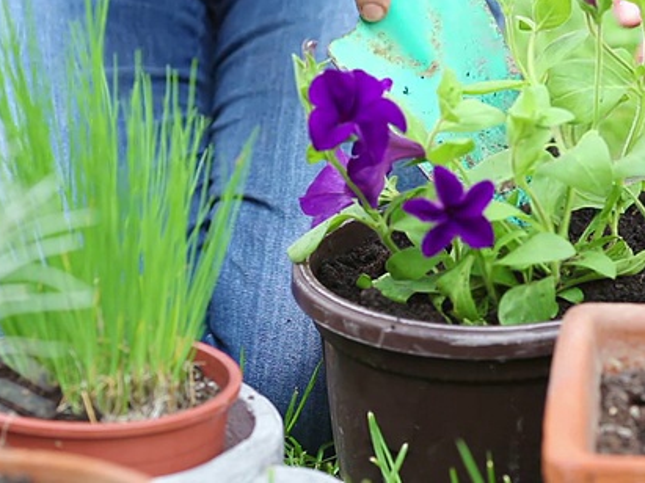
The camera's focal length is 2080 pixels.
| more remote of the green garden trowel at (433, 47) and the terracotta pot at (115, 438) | the green garden trowel |
